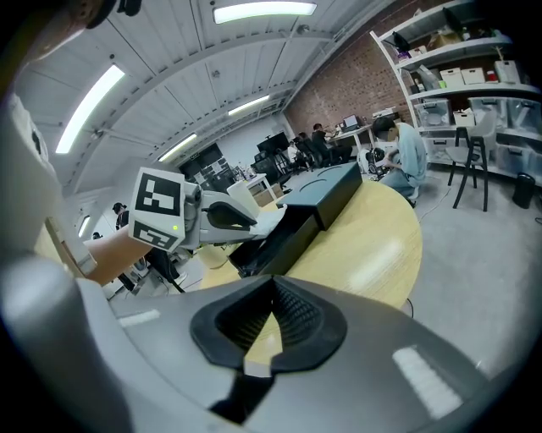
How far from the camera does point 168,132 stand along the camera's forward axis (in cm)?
235.1

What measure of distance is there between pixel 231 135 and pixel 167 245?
4906 millimetres

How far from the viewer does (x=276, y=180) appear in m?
2.77

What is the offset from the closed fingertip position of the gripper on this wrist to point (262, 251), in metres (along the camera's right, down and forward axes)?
(-0.020, 0.041, 0.197)

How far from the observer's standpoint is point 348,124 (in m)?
2.17

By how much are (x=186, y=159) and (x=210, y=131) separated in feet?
4.30

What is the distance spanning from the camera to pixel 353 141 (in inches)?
92.51

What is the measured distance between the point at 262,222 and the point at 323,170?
1.040ft

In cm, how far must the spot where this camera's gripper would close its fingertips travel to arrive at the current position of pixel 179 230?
10.5

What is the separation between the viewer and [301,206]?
0.28m

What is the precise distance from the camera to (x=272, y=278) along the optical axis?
0.10m

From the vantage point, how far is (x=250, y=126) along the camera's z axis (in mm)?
4034

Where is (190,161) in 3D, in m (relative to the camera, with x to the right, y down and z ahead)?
(-2.933, -1.811, 3.877)

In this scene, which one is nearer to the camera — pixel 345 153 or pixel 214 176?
pixel 345 153

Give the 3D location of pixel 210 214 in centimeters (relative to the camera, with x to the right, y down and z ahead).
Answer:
(-10.2, 0.2, 19.4)

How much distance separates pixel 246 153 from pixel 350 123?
3.25 metres

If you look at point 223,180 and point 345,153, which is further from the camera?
point 223,180

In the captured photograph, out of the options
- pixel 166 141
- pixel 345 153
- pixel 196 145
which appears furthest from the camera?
pixel 196 145

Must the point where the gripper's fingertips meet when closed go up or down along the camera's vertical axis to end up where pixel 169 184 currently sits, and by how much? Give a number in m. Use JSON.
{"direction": "up", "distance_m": 0.088}

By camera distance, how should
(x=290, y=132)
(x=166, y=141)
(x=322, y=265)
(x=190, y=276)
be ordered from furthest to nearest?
(x=290, y=132)
(x=166, y=141)
(x=190, y=276)
(x=322, y=265)

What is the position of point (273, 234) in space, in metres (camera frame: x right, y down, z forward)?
(0.002, 0.057, 0.332)

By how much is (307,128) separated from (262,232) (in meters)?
4.71

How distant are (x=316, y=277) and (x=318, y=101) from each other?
417.5 cm

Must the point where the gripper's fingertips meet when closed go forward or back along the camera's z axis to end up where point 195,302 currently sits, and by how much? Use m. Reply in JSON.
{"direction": "back", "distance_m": 0.050}

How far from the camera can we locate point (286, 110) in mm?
4148

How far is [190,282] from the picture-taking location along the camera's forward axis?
1.72 meters
